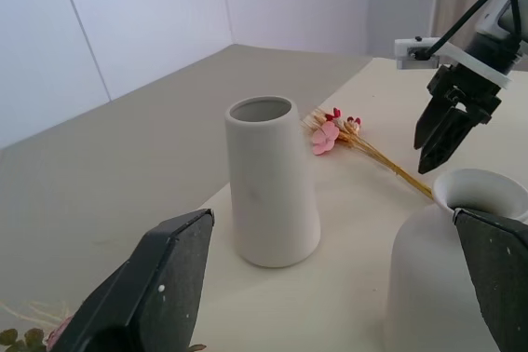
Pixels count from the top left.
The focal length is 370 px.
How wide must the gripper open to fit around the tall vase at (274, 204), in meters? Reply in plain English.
To grasp the tall vase at (274, 204), the gripper must open about 0.069 meters.
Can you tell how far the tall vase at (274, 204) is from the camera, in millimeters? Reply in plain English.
The distance from the camera to the tall vase at (274, 204) is 300 millimeters.
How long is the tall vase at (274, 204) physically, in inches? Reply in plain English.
End to end, the tall vase at (274, 204) spans about 5.8 inches.
